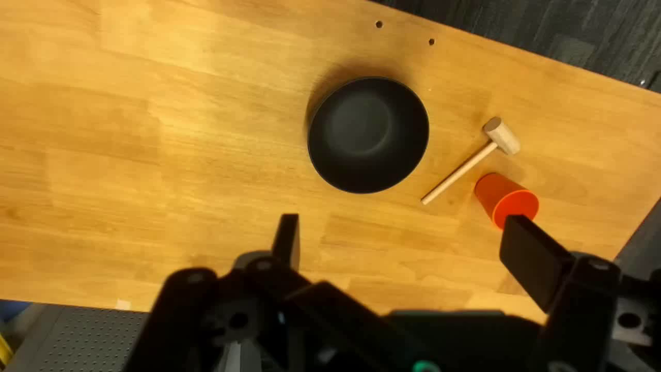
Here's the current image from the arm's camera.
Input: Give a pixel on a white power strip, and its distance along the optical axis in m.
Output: Not in frame
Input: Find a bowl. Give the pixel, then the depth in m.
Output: (x=367, y=173), 0.60 m
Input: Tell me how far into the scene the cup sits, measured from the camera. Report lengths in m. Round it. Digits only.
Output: 0.62
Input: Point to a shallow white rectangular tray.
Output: Can't see any shallow white rectangular tray
